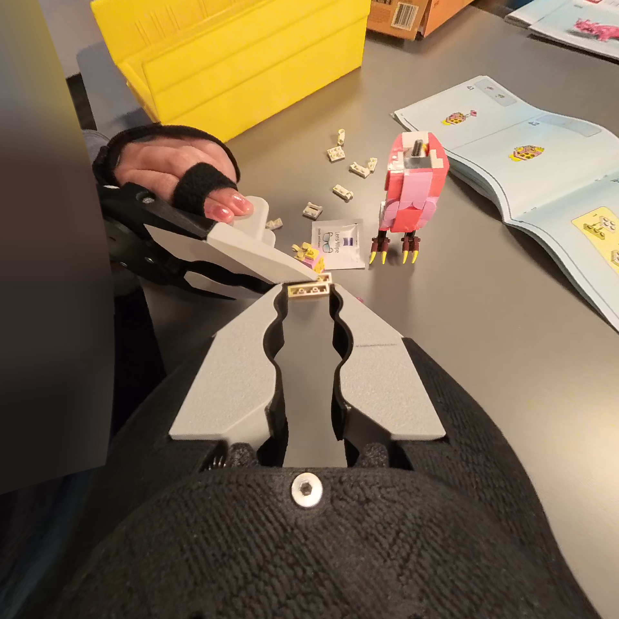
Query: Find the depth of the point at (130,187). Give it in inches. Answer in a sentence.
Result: The point at (130,187) is at a depth of 5.6 inches.
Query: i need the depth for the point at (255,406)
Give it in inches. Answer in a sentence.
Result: Relative to the camera, the point at (255,406) sits at a depth of 2.8 inches.
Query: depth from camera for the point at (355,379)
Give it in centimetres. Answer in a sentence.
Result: The distance from the camera to the point at (355,379) is 7.8 centimetres.
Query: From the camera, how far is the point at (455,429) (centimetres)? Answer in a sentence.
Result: Relative to the camera, the point at (455,429) sits at a depth of 6.5 centimetres.
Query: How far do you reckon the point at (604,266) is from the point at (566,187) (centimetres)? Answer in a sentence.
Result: The distance of the point at (604,266) from the point at (566,187) is about 8.5 centimetres.
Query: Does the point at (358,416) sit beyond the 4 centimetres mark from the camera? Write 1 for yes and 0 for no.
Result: 1
